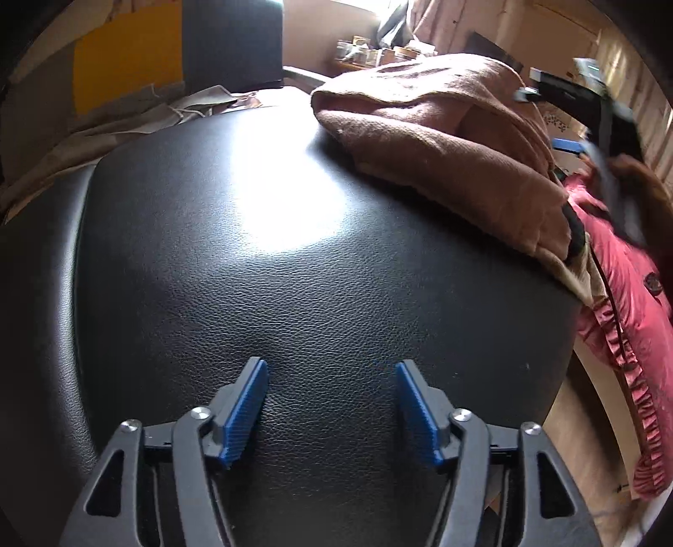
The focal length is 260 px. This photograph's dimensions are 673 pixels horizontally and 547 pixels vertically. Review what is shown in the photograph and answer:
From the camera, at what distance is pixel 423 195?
0.234 meters

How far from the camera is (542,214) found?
194 millimetres

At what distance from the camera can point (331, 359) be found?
0.136 metres

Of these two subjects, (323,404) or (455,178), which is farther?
(455,178)

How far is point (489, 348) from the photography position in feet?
0.507

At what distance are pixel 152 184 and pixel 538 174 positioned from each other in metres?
0.388

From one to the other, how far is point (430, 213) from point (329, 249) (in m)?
0.112

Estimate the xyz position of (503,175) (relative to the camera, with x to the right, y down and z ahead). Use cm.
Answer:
(16.0, -10.8, 18.5)

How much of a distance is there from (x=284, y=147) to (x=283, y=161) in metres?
0.039

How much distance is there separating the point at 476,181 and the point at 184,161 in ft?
0.985

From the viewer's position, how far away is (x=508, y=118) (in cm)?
17.7

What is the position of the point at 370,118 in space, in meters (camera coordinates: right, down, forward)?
(0.038, -0.176, 0.218)

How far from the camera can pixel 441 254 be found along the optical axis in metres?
0.194

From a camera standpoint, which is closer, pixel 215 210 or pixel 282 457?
pixel 282 457

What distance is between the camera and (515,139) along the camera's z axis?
0.616ft

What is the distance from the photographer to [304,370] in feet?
0.428

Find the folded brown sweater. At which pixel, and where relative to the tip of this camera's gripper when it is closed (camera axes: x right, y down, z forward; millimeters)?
(442,143), offset (99, -168, 60)

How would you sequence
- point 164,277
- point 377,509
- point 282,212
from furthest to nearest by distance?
point 282,212 → point 164,277 → point 377,509

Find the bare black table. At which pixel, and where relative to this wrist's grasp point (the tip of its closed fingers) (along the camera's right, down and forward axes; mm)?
(253, 274), offset (-50, -46, 27)
